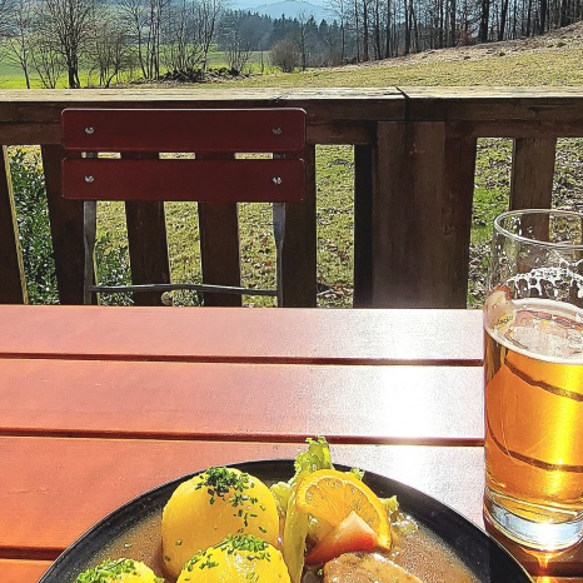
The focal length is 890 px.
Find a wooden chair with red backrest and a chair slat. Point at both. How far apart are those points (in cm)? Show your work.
Wooden chair with red backrest: at (187, 183), depth ≈ 158.7 cm
Chair slat: at (184, 130), depth ≈ 160.0 cm
Offset in the image plane ≈ 9.3 cm
Depth offset = 160.0 − 158.7 = 1.3 cm
Distance = √(offset in the image plane² + depth offset²) = √(9.3² + 1.3²) = 9.4 cm
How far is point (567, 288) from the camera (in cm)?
73.4
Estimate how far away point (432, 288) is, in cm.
193.0
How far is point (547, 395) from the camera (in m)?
0.719
